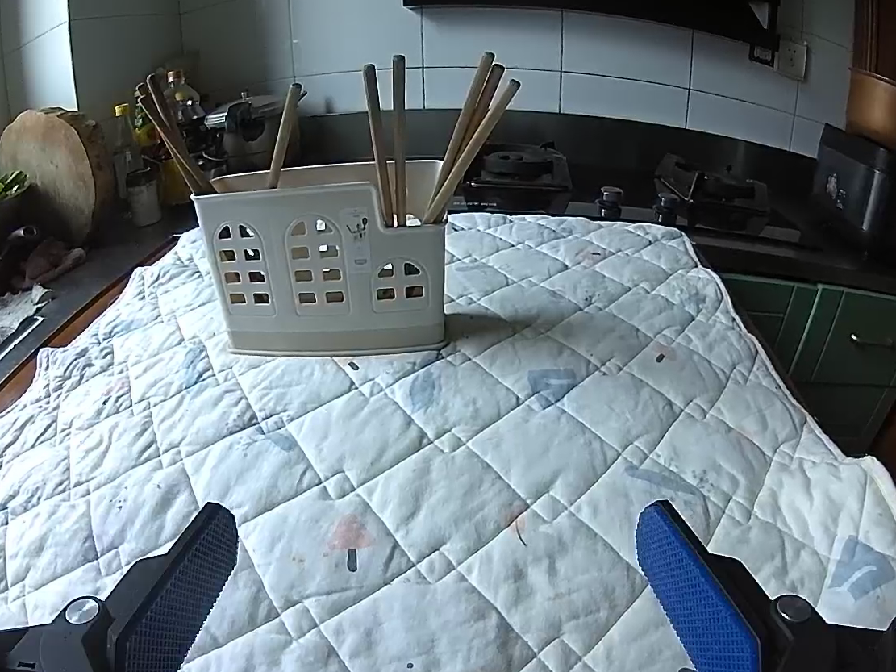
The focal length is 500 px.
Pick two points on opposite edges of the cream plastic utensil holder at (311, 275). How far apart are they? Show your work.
Physical size: about 15.7 cm
Edges: (315, 166), (330, 355)
Size in the image = sqrt((330 - 315)^2 + (355 - 166)^2) = 190 px
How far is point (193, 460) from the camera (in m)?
0.31
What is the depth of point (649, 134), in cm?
102.9
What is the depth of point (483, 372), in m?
0.38
